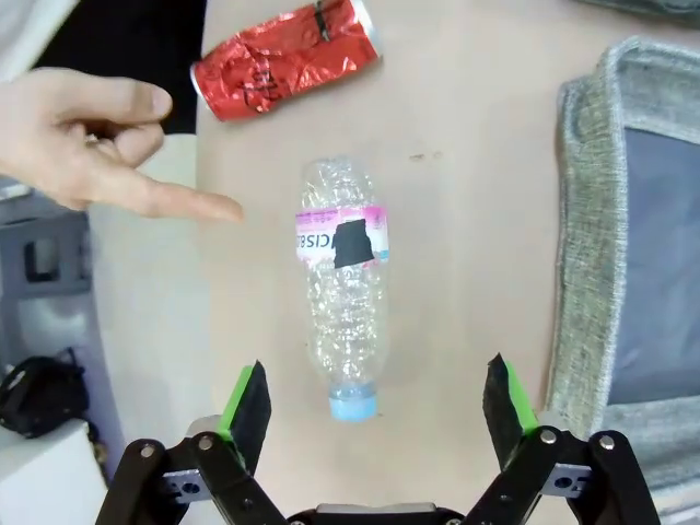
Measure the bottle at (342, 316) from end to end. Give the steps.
Physical size ≈ 16.8 cm
Edge pixels: (342, 156), (342, 419)
Apparent size = 419 - 156 = 263 px
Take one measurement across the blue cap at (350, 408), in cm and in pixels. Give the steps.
Physical size ≈ 3.0 cm
Edge pixels: (332, 410), (377, 407)
Apparent size = √((377 - 332)² + (410 - 407)²) = 45 px
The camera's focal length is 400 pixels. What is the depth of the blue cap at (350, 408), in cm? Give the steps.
Distance from the camera = focal length · physical size / apparent size = 400 · 3.0 / 45 = 26.7 cm
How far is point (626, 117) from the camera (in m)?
0.219
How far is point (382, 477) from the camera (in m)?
0.301
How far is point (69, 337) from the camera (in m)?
1.503
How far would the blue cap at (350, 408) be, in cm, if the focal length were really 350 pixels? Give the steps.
Distance from the camera = focal length · physical size / apparent size = 350 · 3.0 / 45 = 23.3 cm
